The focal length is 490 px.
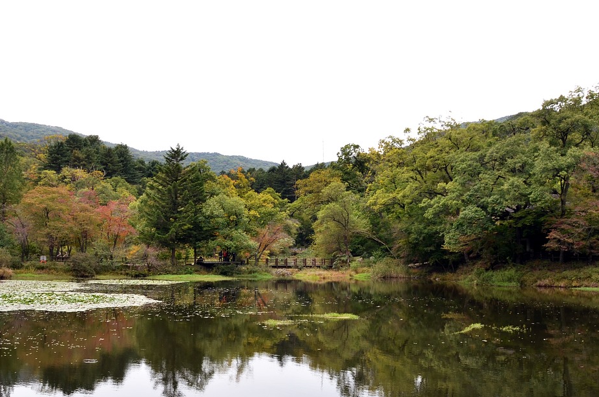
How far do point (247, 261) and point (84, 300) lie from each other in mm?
24603

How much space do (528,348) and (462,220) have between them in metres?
19.8

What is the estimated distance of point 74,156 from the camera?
68901 millimetres

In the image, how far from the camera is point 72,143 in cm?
7127

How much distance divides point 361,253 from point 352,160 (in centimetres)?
2537

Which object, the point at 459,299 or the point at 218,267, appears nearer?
the point at 459,299

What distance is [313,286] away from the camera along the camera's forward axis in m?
35.8

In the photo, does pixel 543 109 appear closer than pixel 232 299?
No

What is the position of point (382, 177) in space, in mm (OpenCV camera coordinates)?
(7438, -1877, 44520)

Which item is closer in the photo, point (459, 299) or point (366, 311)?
point (366, 311)

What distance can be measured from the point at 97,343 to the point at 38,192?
2664 centimetres

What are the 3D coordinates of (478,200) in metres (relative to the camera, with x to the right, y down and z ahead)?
(11.79, 0.16, 33.10)

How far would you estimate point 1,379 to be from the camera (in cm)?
995

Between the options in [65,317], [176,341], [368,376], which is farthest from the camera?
[65,317]

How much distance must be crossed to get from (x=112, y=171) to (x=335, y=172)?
34.0 meters

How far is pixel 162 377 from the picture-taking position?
426 inches

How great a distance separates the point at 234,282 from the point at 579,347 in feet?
88.9

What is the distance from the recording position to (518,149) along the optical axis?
3317 centimetres

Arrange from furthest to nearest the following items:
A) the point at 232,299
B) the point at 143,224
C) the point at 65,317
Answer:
the point at 143,224 > the point at 232,299 > the point at 65,317

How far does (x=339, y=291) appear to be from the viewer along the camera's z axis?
1248 inches

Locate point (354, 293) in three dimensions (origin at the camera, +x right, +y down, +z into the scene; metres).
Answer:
(3.28, 5.74, 29.75)

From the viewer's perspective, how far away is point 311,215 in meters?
61.4

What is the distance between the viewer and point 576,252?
3285 cm
